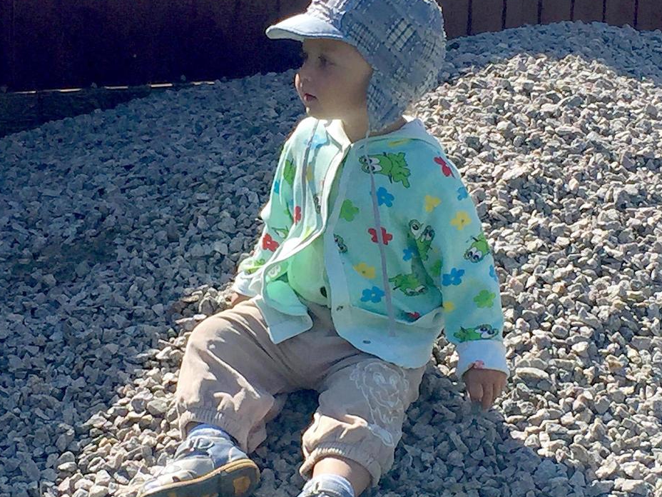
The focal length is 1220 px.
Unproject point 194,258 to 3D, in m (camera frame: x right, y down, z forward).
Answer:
(-0.47, 0.03, 4.16)

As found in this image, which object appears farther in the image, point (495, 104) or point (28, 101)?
point (28, 101)

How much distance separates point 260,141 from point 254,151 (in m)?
0.12

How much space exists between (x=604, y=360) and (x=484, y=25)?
4.07 m

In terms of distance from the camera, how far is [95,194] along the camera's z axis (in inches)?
189

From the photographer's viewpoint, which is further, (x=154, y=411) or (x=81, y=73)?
(x=81, y=73)

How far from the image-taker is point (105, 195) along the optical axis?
4.79 metres

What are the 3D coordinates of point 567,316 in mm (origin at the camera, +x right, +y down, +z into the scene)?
(732, 211, 3763)

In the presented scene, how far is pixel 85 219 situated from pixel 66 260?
30 centimetres

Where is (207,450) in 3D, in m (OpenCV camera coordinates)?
(-0.30, 0.49, 2.97)

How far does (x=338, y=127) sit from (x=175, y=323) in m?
0.88

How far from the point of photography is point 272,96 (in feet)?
18.9

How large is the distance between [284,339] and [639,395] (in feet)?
3.50

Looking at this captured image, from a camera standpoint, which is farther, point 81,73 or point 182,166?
point 81,73

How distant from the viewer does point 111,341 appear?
3.77 m

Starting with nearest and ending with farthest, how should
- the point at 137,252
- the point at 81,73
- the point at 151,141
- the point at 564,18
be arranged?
1. the point at 137,252
2. the point at 151,141
3. the point at 81,73
4. the point at 564,18

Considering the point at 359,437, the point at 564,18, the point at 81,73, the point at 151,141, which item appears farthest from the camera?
the point at 564,18

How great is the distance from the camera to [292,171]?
3465 millimetres

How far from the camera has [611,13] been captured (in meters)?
7.81

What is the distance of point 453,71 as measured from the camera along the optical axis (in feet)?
18.1

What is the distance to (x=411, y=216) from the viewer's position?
3.20 m

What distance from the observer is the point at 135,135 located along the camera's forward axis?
552 centimetres

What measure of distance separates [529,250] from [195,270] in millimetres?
1120
